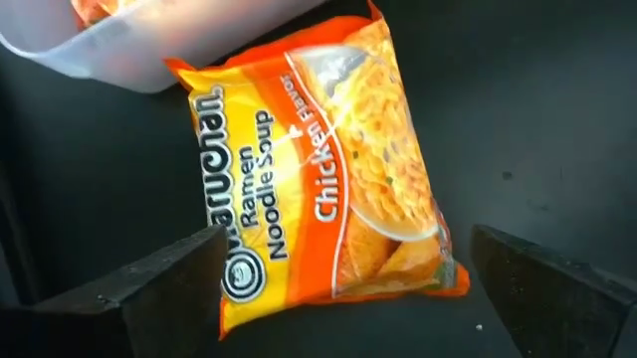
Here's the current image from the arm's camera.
> Give the depth of the orange chicken packet located at 318,163 relative to the camera.
1) 32.0 centimeters
2) 21.4 centimeters
3) 14.3 centimeters
3
> If the gripper were to line up with the orange chicken packet located at 318,163, would it shift left or right?
1) left
2) right
1
